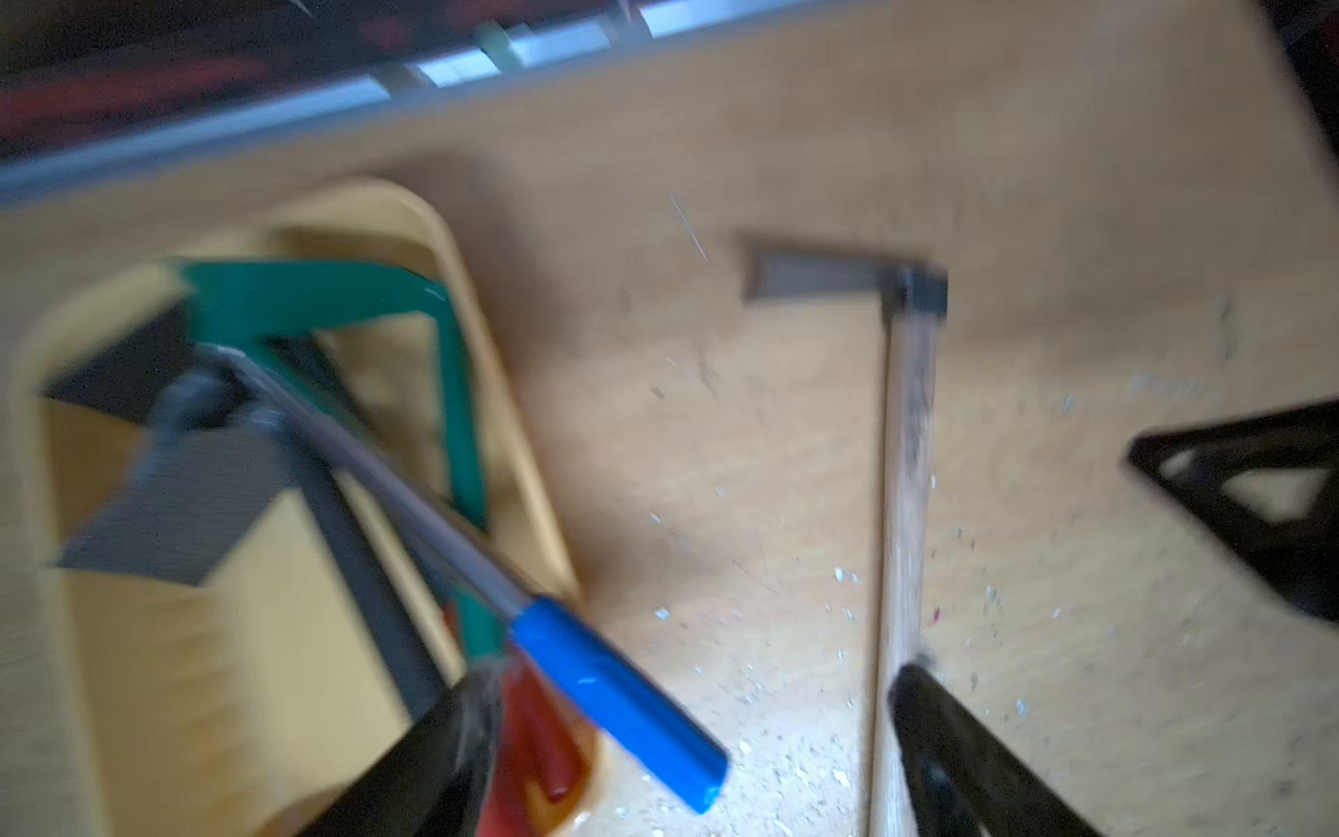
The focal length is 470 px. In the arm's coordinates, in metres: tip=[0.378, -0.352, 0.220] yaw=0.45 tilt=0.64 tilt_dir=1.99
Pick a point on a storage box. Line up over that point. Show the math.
Storage box: at (507, 405)
Where the gripper would land: (675, 564)
Error right in the picture ≈ -0.090 m
Error up in the picture ≈ 0.085 m
Picture right, in the arm's axes = (cos(yaw), sin(yaw)) = (cos(0.45), sin(0.45)) = (0.900, 0.435)
Picture up, in the arm's axes = (-sin(yaw), cos(yaw)) = (-0.435, 0.900)
Move = error right × picture right + error up × picture up = -0.090 × (0.900, 0.435) + 0.085 × (-0.435, 0.900) = (-0.118, 0.037) m
Goal = tip + move = (0.378, -0.352) + (-0.118, 0.037) = (0.260, -0.315) m
Length of the move = √((-0.118)² + 0.037²) = 0.124 m
Lined up to begin with (within 0.02 m)? 0.124 ≥ 0.02, so no
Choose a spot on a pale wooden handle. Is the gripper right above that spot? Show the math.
Pale wooden handle: at (906, 472)
Where the gripper would land: (675, 564)
Error right in the picture ≈ 0.152 m
Error up in the picture ≈ 0.055 m
Picture right, in the arm's axes = (cos(yaw), sin(yaw)) = (cos(0.45), sin(0.45)) = (0.900, 0.435)
Picture up, in the arm's axes = (-sin(yaw), cos(yaw)) = (-0.435, 0.900)
Move = error right × picture right + error up × picture up = 0.152 × (0.900, 0.435) + 0.055 × (-0.435, 0.900) = (0.113, 0.116) m
Goal = tip + move = (0.378, -0.352) + (0.113, 0.116) = (0.491, -0.236) m
Length of the move = √(0.113² + 0.116²) = 0.162 m
Lined up (within 0.02 m)? 0.162 ≥ 0.02, so no
